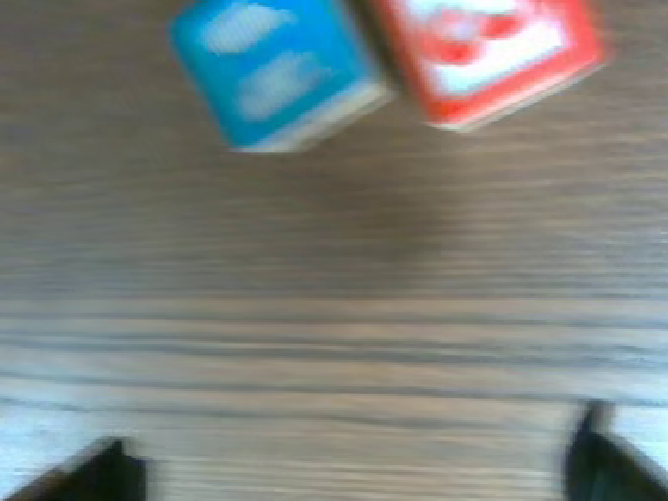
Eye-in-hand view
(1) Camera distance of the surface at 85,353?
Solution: 17.2cm
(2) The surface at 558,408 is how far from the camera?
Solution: 14.3cm
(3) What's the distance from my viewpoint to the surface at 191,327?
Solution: 16.2cm
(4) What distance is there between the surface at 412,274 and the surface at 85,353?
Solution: 10.5cm
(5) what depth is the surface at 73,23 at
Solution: 15.3cm
